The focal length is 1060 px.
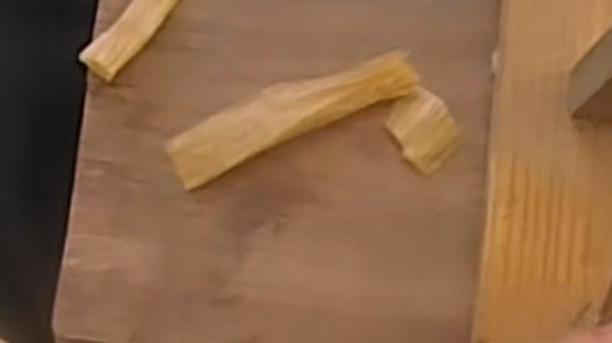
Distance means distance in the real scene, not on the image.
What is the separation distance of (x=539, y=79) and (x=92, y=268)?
16.5 centimetres

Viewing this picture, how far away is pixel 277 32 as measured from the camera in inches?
15.34

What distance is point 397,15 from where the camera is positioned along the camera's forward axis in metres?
0.392

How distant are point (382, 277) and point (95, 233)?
100mm

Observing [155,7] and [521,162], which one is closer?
[521,162]

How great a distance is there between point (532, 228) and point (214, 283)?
10.8cm

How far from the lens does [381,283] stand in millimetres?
361

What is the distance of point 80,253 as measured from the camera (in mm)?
364

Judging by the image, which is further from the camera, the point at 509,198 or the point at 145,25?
the point at 145,25

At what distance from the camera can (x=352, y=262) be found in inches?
14.33

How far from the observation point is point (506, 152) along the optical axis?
1.166ft

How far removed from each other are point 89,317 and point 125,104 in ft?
0.259

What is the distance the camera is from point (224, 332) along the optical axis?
35.7 centimetres

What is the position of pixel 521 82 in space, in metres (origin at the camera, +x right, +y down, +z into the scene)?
(0.073, -0.030, 0.361)

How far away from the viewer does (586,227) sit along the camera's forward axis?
13.58 inches

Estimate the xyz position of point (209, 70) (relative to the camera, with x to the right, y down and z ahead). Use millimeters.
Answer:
(-35, -36, 386)

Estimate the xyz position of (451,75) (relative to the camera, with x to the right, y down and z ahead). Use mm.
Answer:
(52, -34, 384)

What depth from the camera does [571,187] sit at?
0.349 m

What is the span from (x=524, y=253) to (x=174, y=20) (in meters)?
0.152
